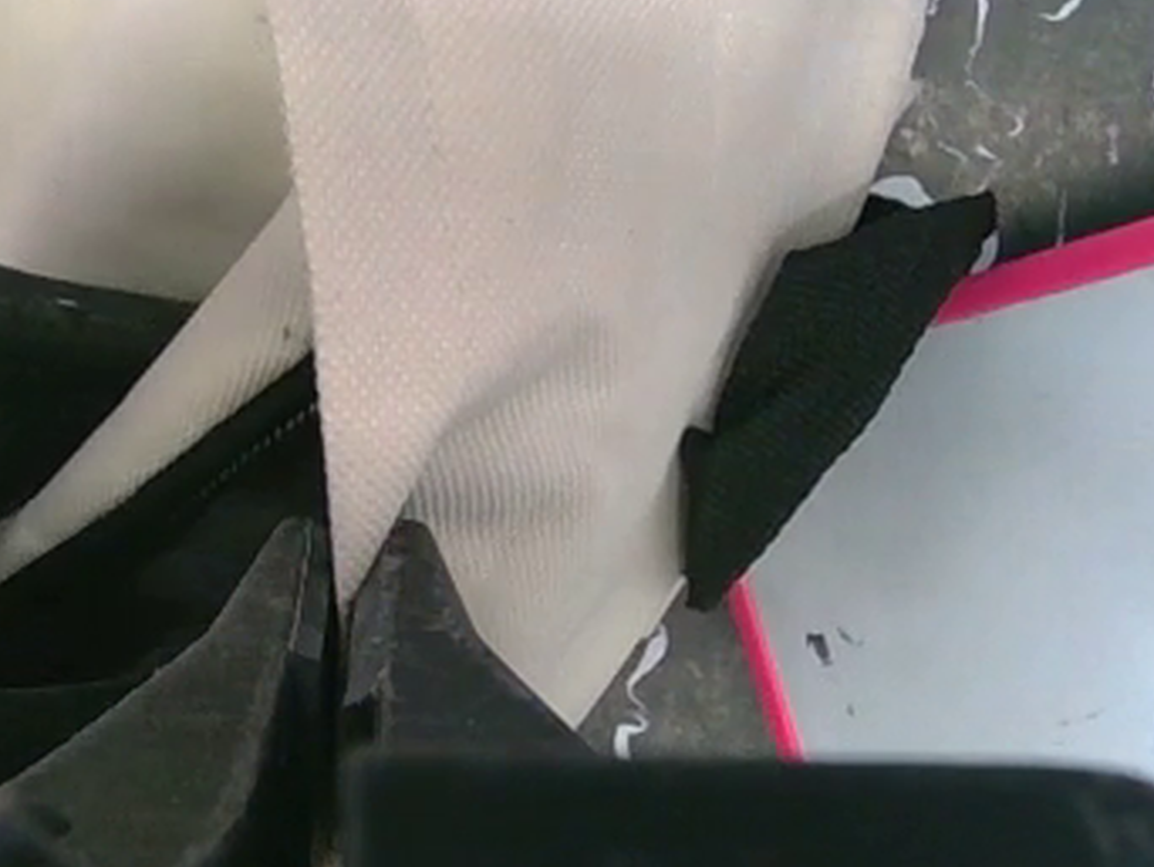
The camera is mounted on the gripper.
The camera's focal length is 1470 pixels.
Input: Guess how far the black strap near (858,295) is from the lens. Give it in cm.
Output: Maybe 18.2 centimetres.
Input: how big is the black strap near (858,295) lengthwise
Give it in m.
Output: 0.054 metres.
